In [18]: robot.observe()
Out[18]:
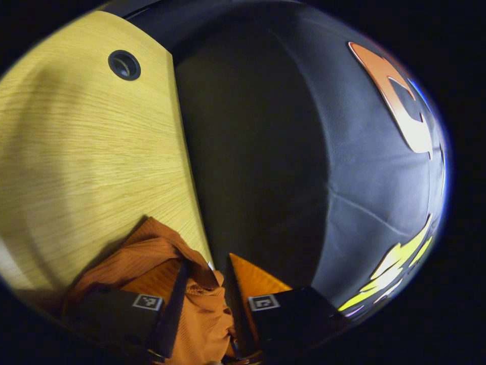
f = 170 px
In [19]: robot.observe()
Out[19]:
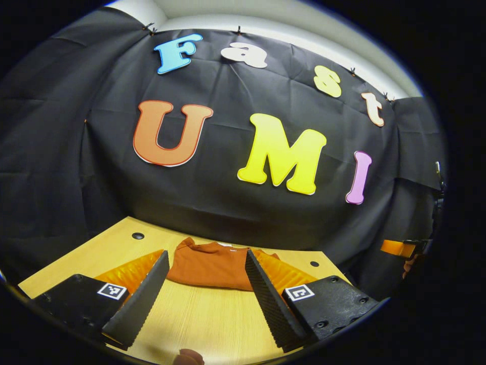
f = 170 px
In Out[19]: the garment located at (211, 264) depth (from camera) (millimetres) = 536
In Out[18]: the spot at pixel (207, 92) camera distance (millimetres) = 205
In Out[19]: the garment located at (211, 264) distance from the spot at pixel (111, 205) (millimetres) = 580
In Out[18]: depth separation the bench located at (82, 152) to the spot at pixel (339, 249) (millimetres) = 118
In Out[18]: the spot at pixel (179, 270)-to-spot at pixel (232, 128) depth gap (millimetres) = 112
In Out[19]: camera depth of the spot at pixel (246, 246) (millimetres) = 730
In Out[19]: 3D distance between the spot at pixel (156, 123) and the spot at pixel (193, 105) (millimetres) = 170
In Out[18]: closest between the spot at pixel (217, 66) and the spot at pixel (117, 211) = spot at pixel (117, 211)
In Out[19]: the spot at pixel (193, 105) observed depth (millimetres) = 567
